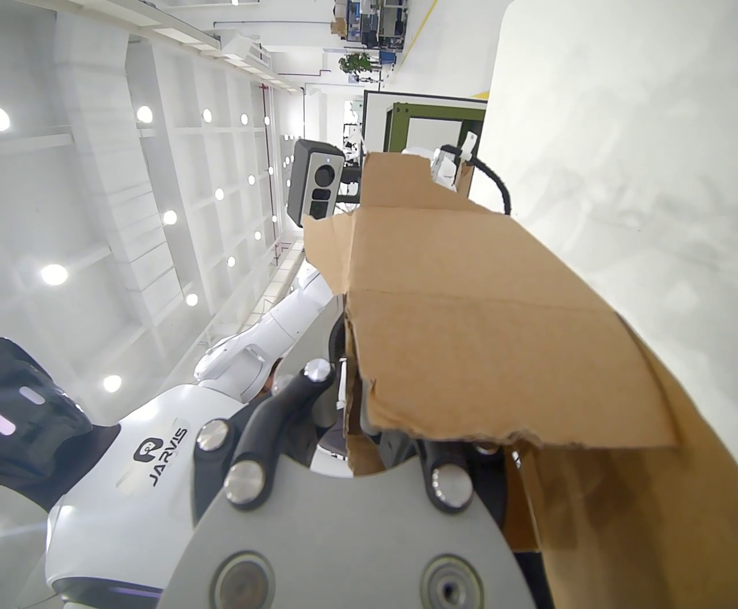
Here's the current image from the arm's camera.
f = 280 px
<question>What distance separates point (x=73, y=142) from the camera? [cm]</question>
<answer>312 centimeters</answer>
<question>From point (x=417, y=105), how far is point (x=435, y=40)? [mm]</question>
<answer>3137 millimeters</answer>
